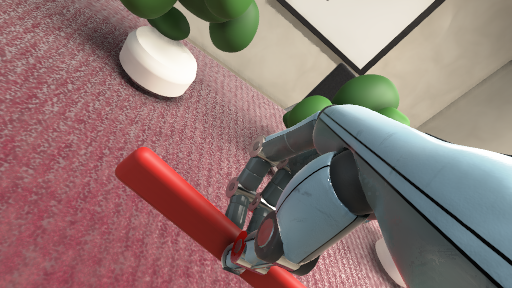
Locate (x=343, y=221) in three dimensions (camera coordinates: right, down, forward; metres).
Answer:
(0.032, 0.028, 0.106)

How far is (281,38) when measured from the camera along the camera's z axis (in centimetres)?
334.5

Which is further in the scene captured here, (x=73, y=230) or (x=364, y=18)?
(x=364, y=18)

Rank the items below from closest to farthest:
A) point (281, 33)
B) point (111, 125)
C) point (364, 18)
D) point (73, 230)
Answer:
point (73, 230), point (111, 125), point (364, 18), point (281, 33)

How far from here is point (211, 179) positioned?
35.00 inches

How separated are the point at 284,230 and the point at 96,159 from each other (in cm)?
67.6

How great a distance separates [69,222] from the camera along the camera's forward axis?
552mm

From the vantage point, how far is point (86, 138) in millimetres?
694

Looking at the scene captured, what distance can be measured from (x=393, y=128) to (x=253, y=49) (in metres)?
3.504

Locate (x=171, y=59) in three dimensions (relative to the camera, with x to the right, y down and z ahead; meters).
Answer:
(-0.272, -0.272, 0.930)

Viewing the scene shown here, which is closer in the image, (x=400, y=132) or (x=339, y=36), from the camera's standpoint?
(x=400, y=132)

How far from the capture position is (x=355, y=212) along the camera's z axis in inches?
4.16

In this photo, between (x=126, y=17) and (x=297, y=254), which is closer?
(x=297, y=254)

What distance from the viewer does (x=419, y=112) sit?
400.5 centimetres

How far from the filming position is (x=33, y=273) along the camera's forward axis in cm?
46.9

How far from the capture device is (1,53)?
27.21 inches

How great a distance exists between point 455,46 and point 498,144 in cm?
122.6

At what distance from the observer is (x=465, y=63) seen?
3.566 metres

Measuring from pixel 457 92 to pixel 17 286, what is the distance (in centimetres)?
461.9

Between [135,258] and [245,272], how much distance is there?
485 mm

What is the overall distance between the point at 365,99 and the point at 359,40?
8.575ft

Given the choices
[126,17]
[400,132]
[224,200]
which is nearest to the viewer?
[400,132]

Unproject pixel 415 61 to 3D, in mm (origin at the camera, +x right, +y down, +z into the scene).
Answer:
(1952, -1010, 3541)
